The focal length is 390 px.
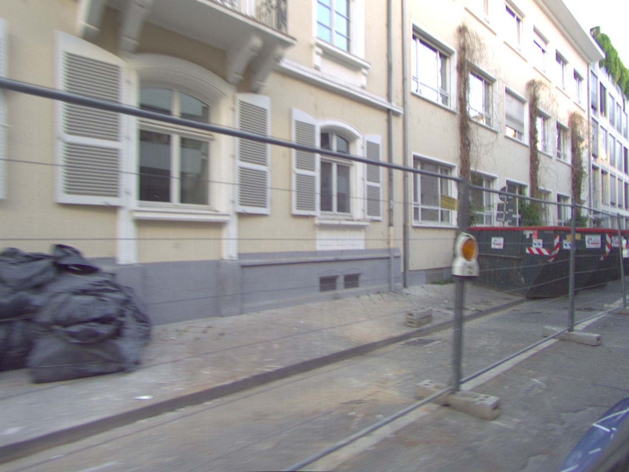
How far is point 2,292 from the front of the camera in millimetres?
4052

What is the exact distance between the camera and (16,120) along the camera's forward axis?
191 inches

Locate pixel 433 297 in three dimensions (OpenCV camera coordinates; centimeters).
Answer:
(284, 142, 952)

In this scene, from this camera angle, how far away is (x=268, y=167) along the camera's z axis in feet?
25.4

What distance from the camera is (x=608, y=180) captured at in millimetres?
31084

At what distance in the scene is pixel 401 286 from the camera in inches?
428

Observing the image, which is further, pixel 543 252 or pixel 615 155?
pixel 615 155

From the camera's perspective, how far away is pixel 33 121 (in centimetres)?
501

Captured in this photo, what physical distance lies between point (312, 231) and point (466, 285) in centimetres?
627

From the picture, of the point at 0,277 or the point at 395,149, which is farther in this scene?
the point at 395,149

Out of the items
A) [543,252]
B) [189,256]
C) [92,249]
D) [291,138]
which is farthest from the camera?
[543,252]

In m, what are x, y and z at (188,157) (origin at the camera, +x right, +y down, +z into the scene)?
(-2.60, -1.55, 7.85)

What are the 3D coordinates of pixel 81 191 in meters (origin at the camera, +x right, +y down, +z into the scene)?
(-3.32, -0.61, 5.37)

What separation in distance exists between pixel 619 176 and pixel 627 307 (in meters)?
32.0

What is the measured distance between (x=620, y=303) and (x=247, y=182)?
346 inches

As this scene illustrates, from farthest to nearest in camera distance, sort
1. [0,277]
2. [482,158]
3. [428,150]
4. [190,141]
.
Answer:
[482,158] > [428,150] > [190,141] > [0,277]

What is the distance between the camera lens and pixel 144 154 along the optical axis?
10.5m

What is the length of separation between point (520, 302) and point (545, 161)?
1321 centimetres

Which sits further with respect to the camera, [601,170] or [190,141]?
[601,170]

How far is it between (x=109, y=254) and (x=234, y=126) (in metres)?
4.89

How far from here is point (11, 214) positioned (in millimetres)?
4835

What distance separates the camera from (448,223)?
1378 centimetres

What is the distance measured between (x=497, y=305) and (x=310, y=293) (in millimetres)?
4338
